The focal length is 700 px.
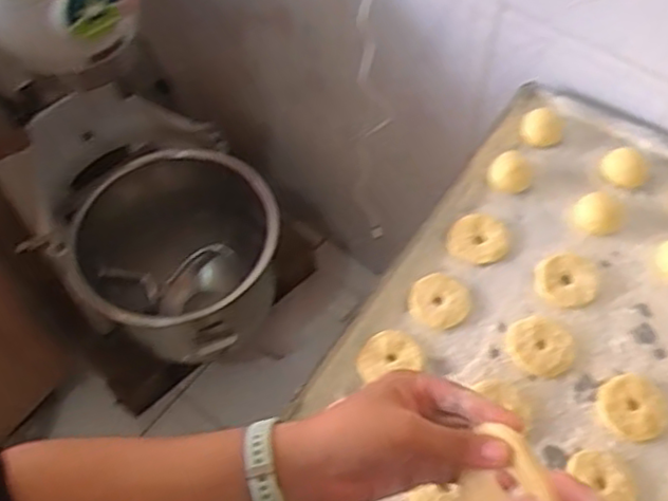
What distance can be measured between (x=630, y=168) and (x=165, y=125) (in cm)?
87.5

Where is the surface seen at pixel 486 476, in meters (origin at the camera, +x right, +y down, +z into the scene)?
(0.086, 0.127, 0.394)

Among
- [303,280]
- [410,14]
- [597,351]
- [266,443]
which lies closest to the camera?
[266,443]

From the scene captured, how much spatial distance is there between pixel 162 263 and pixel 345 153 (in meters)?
0.510

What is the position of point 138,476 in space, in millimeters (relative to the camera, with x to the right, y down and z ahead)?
(-114, 131, 407)

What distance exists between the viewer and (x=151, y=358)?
1.373 m

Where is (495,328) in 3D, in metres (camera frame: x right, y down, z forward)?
(0.159, 0.077, 0.690)

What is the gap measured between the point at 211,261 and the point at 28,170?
47.1 cm

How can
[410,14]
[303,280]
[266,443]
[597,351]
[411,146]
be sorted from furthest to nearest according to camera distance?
[303,280], [411,146], [410,14], [597,351], [266,443]

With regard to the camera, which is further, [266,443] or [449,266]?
[449,266]

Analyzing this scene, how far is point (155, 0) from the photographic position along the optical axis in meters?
1.213

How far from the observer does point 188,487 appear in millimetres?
407

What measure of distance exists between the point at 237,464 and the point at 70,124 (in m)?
1.096

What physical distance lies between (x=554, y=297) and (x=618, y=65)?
0.287 metres

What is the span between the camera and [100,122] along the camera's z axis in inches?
52.16

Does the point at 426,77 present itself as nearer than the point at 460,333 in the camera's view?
No

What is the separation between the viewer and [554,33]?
808 millimetres

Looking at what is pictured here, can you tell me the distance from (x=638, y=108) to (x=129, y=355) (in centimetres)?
101.4

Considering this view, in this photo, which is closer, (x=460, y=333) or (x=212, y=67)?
(x=460, y=333)

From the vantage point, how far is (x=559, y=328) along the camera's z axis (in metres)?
0.679

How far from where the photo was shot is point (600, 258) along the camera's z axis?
28.78 inches

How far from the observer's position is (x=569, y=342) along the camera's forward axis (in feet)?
2.208

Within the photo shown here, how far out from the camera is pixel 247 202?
4.454 ft
